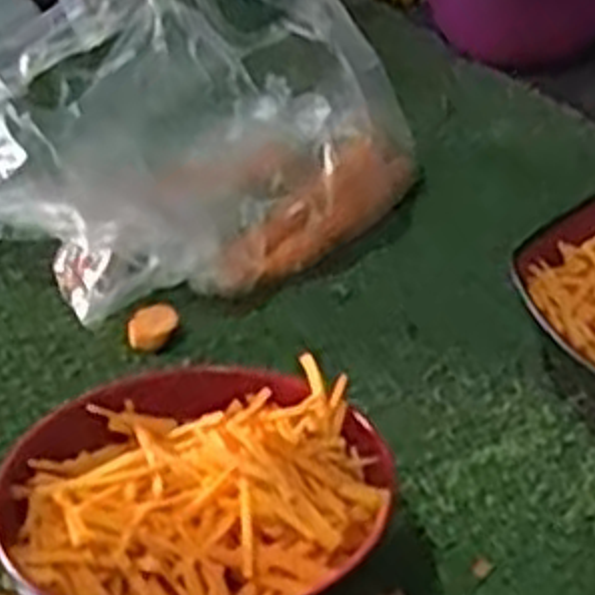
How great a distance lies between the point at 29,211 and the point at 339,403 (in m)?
0.224

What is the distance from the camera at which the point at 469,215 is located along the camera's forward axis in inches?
27.47

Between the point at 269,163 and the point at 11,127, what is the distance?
0.135m

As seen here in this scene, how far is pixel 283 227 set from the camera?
2.082ft

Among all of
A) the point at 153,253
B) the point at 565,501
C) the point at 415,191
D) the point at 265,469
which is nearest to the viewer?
the point at 265,469

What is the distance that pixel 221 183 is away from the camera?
0.650 meters

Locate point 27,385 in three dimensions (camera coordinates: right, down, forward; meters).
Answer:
(-0.131, 0.043, 0.585)

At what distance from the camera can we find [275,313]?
63.1 cm

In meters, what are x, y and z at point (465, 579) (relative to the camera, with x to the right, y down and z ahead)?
(0.065, 0.109, 0.479)

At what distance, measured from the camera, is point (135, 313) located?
61.4 centimetres

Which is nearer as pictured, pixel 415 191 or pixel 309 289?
pixel 309 289

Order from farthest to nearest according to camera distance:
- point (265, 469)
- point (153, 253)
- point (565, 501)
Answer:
point (153, 253) → point (565, 501) → point (265, 469)

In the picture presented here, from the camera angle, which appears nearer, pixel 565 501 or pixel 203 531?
pixel 203 531

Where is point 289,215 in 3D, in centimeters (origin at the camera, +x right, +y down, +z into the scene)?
(-0.4, -4.3, 63.0)

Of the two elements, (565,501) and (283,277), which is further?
(283,277)

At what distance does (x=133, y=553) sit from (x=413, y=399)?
0.196m

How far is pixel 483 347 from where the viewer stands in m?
0.605

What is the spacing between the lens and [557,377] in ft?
1.895

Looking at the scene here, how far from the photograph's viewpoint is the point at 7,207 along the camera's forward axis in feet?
1.998

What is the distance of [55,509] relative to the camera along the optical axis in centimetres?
44.3

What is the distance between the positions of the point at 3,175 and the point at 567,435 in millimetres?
297

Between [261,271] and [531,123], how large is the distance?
23.9 cm

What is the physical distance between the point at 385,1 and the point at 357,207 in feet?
1.062
